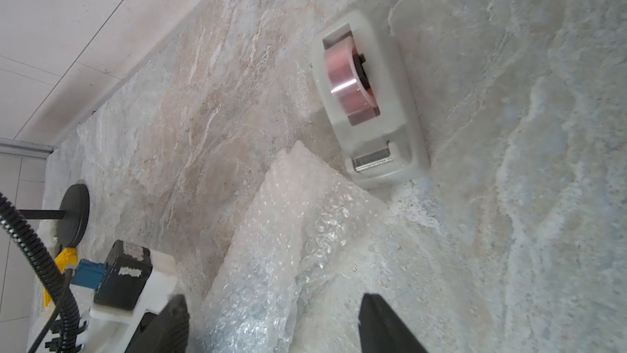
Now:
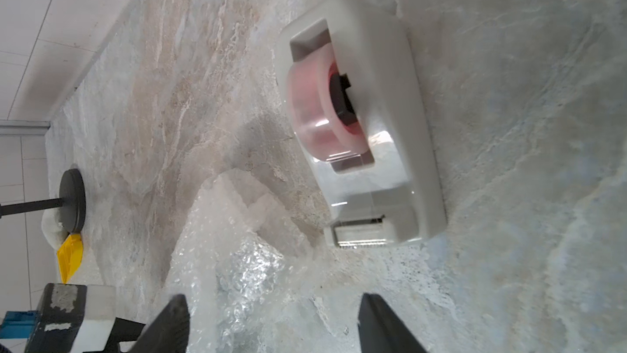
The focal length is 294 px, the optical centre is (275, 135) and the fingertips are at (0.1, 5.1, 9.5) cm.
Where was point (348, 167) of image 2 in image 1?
[362, 121]
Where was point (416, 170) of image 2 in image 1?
[409, 119]
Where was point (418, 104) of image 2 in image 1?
[407, 86]
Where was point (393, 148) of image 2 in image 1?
[394, 103]
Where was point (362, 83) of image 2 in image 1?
[374, 60]
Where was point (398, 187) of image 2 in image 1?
[398, 129]
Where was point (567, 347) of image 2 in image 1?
[514, 233]
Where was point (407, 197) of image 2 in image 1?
[404, 134]
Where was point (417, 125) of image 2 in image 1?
[407, 96]
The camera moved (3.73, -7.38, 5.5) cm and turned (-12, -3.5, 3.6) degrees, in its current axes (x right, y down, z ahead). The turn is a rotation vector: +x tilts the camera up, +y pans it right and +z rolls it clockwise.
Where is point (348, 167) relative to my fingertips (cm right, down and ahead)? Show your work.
Match in image 1: (362, 121)
Lens distortion: small
Without the rotation = (362, 121) rotated by (12, 3.5, -3.6) degrees = (382, 50)
Parallax in y = 50 - 167 = -117 px
Pixels from centre = 50 - 135 = -85 px
Depth = (focal length * move down - pixels from centre * move ahead) / parallax = (294 * (-7.38) - (-85) * 5.5) / (-117) = (-2169.72 - (-467.5)) / (-117) = -1702.22 / (-117) = 14.5 cm
Right of the camera ~ 3.6 cm
Down from the camera ~ 1.4 cm
From the fingertips = (right, down, depth) - fingertips = (3.6, 1.4, 14.5) - (0.1, 5.1, 9.5) = (3.5, -3.7, 5.0) cm
Between the fingers? no
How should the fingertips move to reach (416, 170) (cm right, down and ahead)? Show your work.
Match in image 1: (409, 119)
Lens distortion: small
Without the rotation = (409, 119) rotated by (12, 3.5, -3.6) degrees = (434, 44)
Parallax in y = 44 - 170 = -126 px
Pixels from centre = 44 - 135 = -91 px
Depth = (focal length * move down - pixels from centre * move ahead) / parallax = (294 * (-7.38) - (-91) * 5.5) / (-126) = (-2169.72 - (-500.5)) / (-126) = -1669.22 / (-126) = 13.2 cm
Right of the camera = (x - centre x) * depth / focal length = (416 - 275) * 13.2 / 294 = 6.3 cm
Down from the camera = (y - centre y) * depth / focal length = (170 - 135) * 13.2 / 294 = 1.6 cm
From the fingertips = (right, down, depth) - fingertips = (6.3, 1.6, 13.2) - (0.1, 5.1, 9.5) = (6.2, -3.5, 3.7) cm
Between the fingers? no
